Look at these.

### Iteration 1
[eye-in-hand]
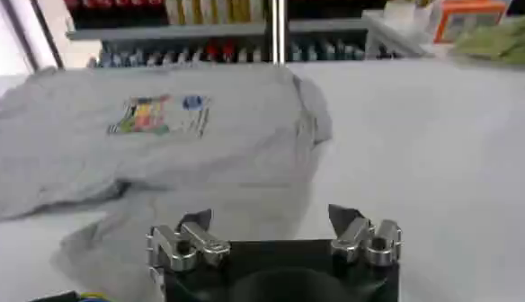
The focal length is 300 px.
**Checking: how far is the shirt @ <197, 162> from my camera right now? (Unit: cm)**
It's roughly 36.9 centimetres from the lens.

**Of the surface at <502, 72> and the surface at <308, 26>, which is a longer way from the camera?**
The surface at <308, 26> is the more distant one.

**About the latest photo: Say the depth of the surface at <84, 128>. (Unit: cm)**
44.8 centimetres, roughly.

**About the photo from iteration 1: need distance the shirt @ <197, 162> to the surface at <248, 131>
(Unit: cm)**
Straight line: 9.3 centimetres.


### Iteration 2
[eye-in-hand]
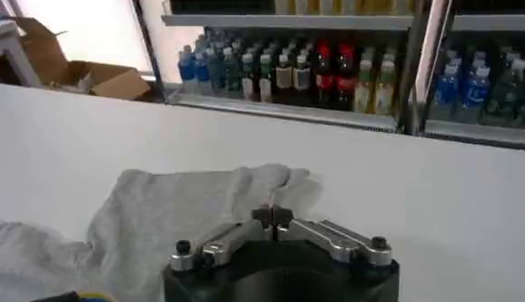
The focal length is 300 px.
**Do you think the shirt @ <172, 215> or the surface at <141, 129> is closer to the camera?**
The shirt @ <172, 215> is nearer.


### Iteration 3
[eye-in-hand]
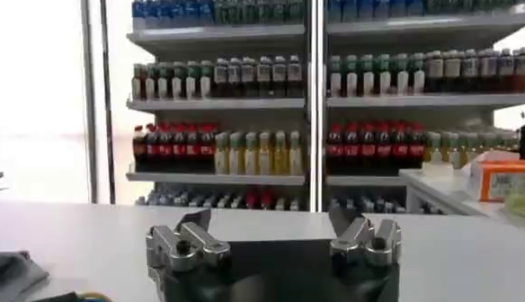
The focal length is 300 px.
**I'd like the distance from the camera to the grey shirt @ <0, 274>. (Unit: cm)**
Looks like 36.5 centimetres.

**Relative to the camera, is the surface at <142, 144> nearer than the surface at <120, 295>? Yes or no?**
No.

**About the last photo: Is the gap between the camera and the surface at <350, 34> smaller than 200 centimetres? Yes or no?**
Yes.

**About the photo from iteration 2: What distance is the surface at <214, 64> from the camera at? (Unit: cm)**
I'd estimate 118.1 centimetres.

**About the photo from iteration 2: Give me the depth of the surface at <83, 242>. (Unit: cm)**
22.1 centimetres or so.

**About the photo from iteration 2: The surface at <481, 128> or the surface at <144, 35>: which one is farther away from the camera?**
The surface at <144, 35>, I'd say.

